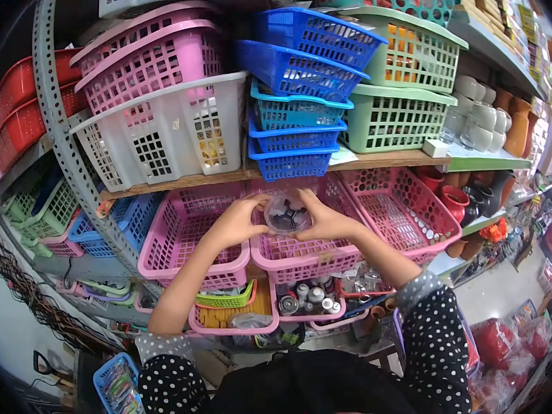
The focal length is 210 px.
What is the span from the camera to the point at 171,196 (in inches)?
28.79

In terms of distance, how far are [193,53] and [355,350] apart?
177.4cm

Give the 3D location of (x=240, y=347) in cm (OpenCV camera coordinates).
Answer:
(-21.4, 82.6, 103.7)

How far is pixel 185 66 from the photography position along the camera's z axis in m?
0.245

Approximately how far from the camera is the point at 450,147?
456mm

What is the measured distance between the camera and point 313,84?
0.211 m

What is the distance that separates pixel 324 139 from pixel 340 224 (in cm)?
15.2

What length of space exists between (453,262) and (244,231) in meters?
1.360

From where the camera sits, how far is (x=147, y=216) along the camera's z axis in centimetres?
64.3

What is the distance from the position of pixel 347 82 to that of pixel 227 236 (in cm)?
30.1

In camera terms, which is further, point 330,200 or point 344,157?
point 330,200

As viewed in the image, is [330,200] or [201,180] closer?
[201,180]

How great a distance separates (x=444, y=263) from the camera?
97.7cm

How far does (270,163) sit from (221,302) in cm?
52.5

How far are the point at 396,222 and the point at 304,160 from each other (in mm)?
583

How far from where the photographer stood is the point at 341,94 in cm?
23.0

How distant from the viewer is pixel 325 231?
35.6cm

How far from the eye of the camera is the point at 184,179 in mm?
359

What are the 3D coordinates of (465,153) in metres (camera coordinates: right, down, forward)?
(0.578, -0.162, 0.434)

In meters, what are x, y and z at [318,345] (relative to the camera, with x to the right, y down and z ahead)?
(0.305, 1.011, 1.283)
